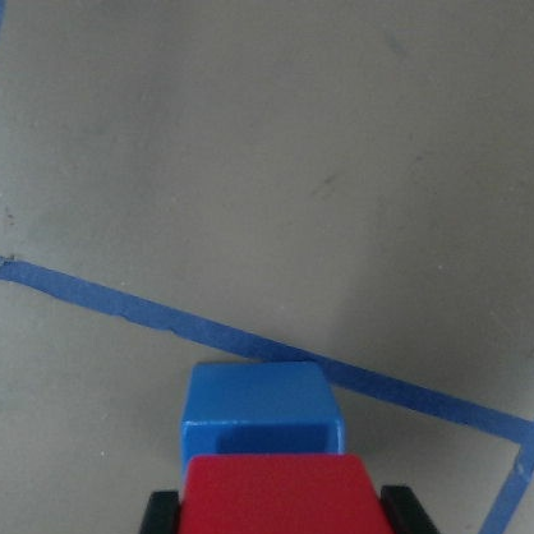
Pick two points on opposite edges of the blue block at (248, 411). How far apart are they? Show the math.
Physical span ≈ 5.1 cm
Edges: (179, 425), (334, 395)
Span in pixels = √((334 − 179)² + (425 − 395)²) = 158 px
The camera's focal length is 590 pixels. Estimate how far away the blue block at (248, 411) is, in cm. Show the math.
Distance = focal length × physical span / span in pixels = 590 × 5.1 / 158 = 19.0 cm
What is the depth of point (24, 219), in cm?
20.8
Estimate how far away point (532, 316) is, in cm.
21.9
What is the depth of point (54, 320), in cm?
21.8
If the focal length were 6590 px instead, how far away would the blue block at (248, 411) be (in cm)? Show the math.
Distance = focal length × physical span / span in pixels = 6590 × 5.1 / 158 = 212.7 cm
